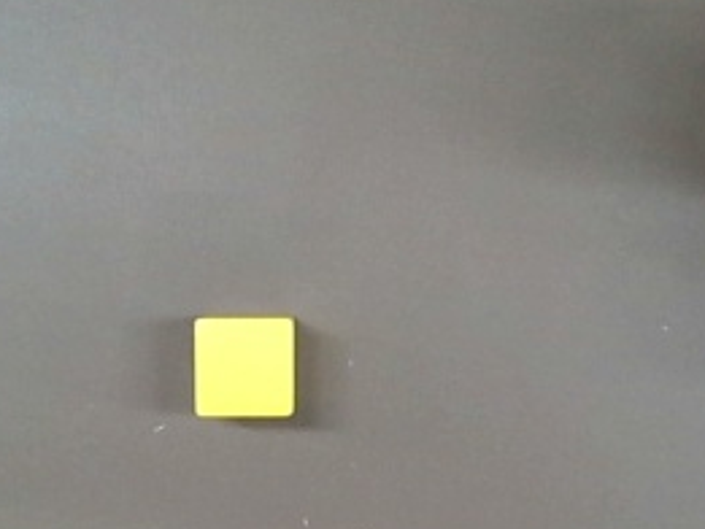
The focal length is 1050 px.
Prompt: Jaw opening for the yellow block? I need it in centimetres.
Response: 4.8

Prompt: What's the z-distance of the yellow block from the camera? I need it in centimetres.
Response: 52.2

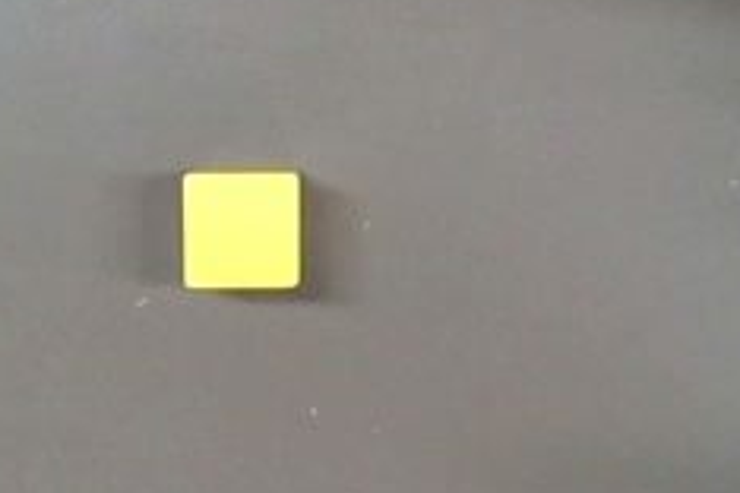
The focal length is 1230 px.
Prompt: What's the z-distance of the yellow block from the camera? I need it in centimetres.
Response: 52.2

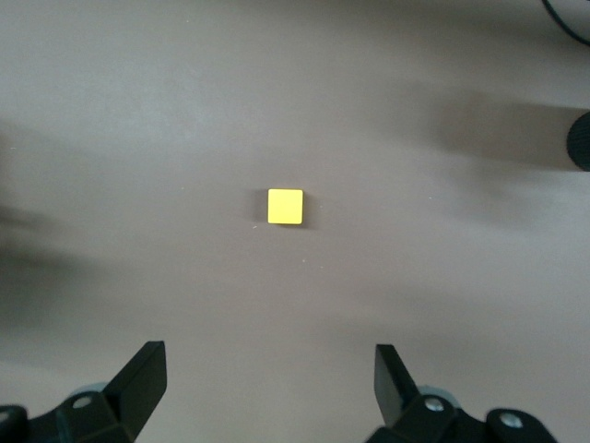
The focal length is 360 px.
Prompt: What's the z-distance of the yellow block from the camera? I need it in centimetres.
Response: 51.7

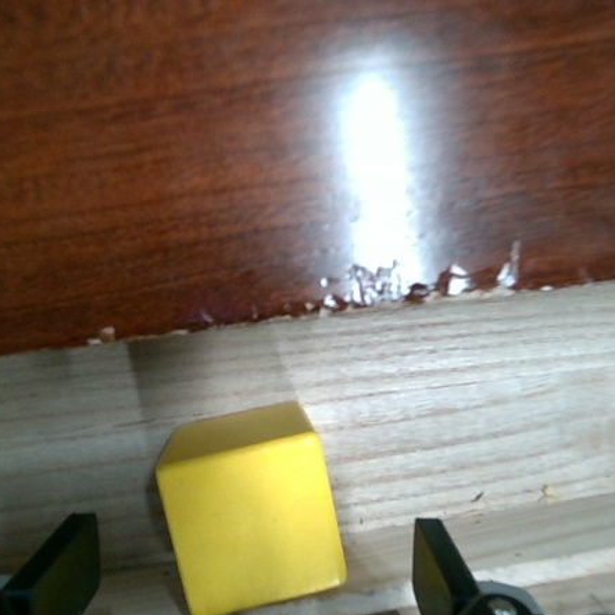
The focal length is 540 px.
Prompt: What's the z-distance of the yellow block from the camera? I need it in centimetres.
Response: 16.3

